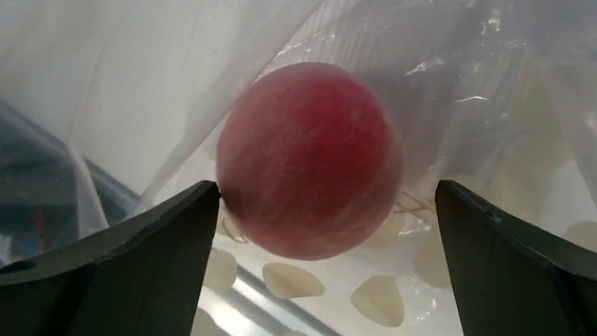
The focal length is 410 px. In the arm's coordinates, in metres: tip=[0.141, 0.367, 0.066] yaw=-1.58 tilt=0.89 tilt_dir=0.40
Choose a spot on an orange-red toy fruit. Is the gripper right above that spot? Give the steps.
Orange-red toy fruit: pixel (310, 153)
Spot straight below the gripper: (326, 189)
Offset right in the image ≈ -0.001 m
Offset up in the image ≈ 0.014 m
Image right, in the arm's axes = (cos(yaw), sin(yaw)) = (cos(-1.58), sin(-1.58)) = (-0.009, -1.000)
Image up, in the arm's axes = (-sin(yaw), cos(yaw)) = (1.000, -0.009)
Move = offset right × image right + offset up × image up = -0.001 × (-0.009, -1.000) + 0.014 × (1.000, -0.009) = (0.014, 0.001) m
Target = tip + move = (0.141, 0.367) + (0.014, 0.001) = (0.155, 0.368) m
Distance to move = √(0.014² + 0.001²) = 0.014 m
Lined up (within 0.02 m)? 0.014 < 0.02, so yes
